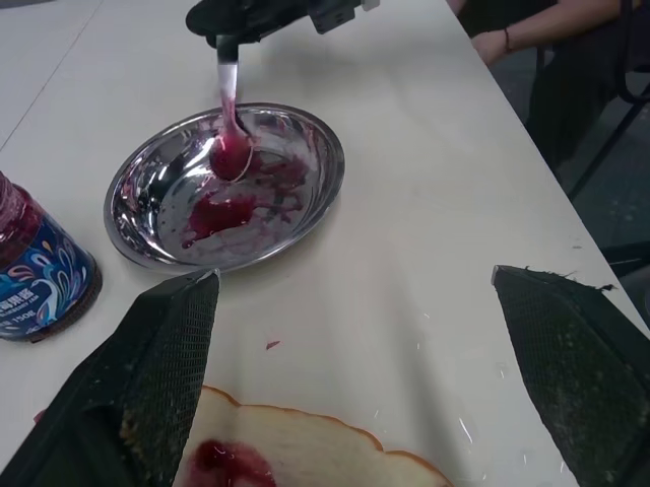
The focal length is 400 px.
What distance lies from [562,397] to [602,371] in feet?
0.045

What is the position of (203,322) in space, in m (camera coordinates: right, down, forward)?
(-0.027, 0.016, 0.090)

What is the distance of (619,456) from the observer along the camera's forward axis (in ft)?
0.203

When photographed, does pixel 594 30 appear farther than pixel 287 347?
Yes

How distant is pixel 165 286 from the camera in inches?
3.15

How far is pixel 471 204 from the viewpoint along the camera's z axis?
0.738ft

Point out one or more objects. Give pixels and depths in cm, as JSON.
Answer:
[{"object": "metal plate", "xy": [304, 131], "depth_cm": 24.8}]

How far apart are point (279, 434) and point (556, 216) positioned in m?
0.177

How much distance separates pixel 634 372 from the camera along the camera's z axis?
58mm

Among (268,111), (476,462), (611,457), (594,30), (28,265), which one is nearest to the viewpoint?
(611,457)

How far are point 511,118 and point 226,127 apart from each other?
189 millimetres

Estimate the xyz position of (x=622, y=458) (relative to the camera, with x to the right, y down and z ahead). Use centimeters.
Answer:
(4.6, 3.2, 6.1)

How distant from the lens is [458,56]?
12.68 inches

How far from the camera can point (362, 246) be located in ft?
0.709

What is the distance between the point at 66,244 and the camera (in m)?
0.198

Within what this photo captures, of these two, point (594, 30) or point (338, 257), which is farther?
point (594, 30)

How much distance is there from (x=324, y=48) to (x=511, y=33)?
675 millimetres

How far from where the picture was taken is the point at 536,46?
2.826 ft
